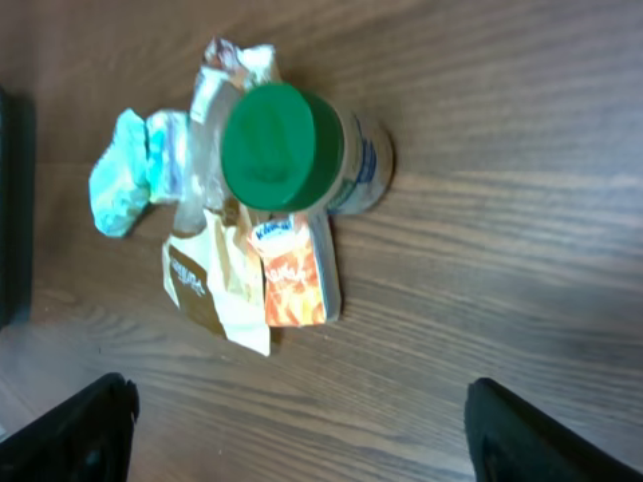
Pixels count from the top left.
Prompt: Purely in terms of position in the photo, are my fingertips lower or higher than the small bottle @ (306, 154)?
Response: lower

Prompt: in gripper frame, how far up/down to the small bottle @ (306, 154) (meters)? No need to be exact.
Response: up 0.02 m

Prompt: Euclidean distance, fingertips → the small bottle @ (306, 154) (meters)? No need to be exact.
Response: roughly 0.13 m

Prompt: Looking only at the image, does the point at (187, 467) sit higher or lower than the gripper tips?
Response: lower

